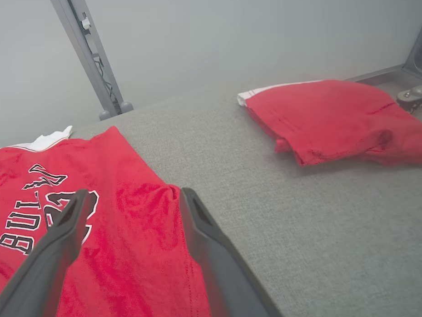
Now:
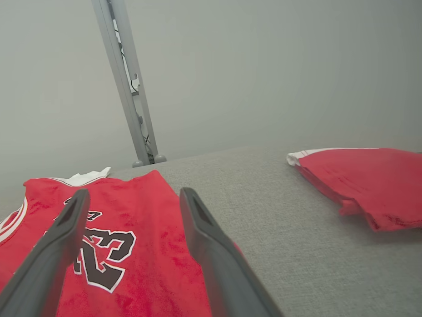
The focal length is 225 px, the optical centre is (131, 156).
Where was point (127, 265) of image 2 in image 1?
[93, 222]
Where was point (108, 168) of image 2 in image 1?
[70, 127]
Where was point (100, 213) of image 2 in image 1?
[65, 176]
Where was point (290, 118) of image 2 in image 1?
[251, 48]
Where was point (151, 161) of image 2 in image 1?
[117, 109]
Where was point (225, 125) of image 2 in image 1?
[187, 62]
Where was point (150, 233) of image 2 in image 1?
[110, 190]
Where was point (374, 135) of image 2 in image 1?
[330, 57]
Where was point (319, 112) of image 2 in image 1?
[279, 38]
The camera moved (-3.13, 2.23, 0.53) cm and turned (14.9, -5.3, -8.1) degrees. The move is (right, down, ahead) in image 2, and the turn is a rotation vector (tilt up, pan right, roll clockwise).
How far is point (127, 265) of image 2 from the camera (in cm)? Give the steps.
Match in image 1: (93, 222)
Lens distortion: small
Without the rotation = (93, 222) rotated by (-14.9, 5.3, 8.1) degrees = (97, 285)
Shift in x = 97 − 127 = -30 px
Pixels from centre = 97 − 131 = -34 px
Depth = (focal length × move right − pixels from centre × move ahead) ÷ shift = (225 × (-3.13) − (-34) × 0.53) ÷ (-30) = (-704.25 − (-18.02)) ÷ (-30) = -686.23 ÷ (-30) = 22.9 cm
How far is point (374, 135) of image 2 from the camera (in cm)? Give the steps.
Match in image 1: (330, 57)
Lens distortion: too large to triangulate
Estimated depth ≈ 60.3 cm
